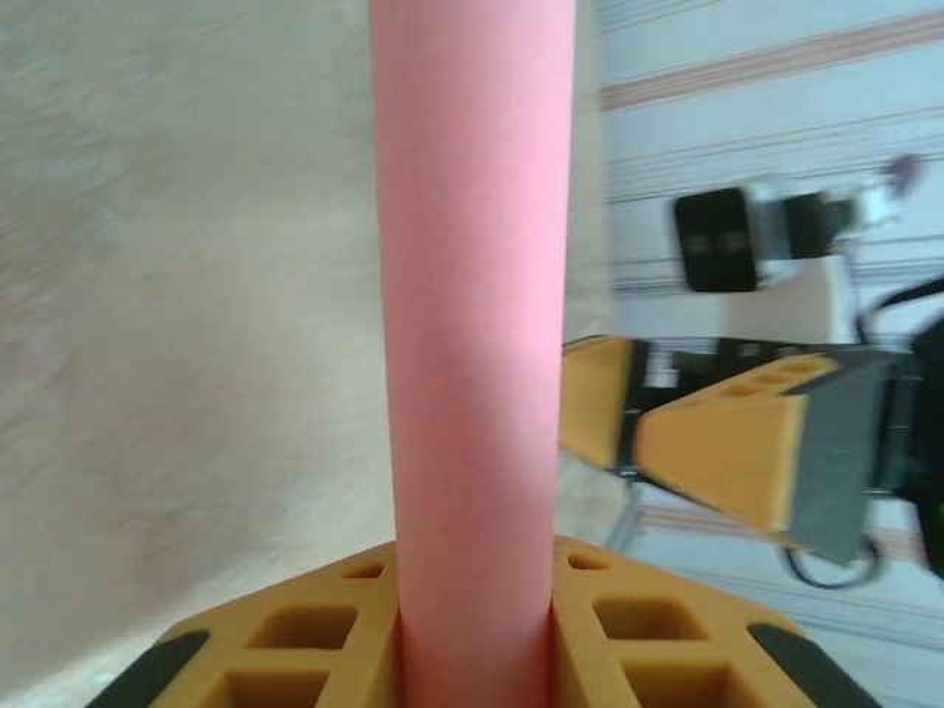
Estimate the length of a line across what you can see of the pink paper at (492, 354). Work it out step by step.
True size ≈ 1.7 cm
Edge pixels: (387, 354), (559, 354)
Size in pixels = 559 - 387 = 172 px
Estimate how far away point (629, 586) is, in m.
0.072
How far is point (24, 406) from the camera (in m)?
0.151
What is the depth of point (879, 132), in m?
0.536
